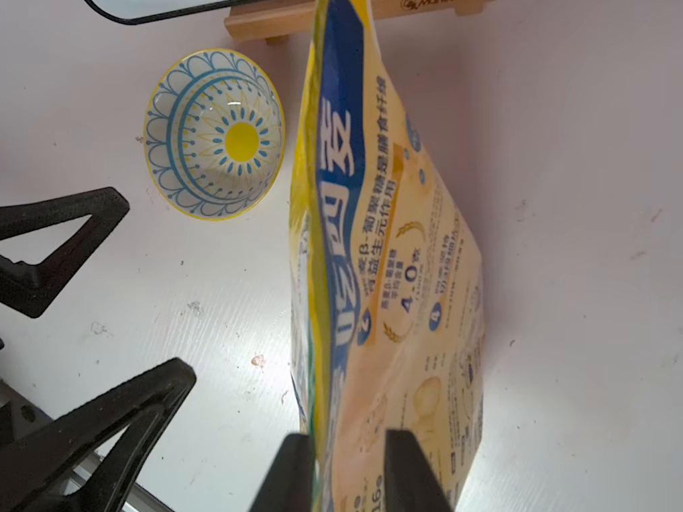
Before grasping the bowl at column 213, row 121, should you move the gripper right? No.
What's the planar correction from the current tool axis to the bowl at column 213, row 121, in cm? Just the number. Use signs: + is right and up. -11.4, -2.8
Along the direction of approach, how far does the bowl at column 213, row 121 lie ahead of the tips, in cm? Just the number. 31.2
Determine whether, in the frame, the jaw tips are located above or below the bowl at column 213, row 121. Below.
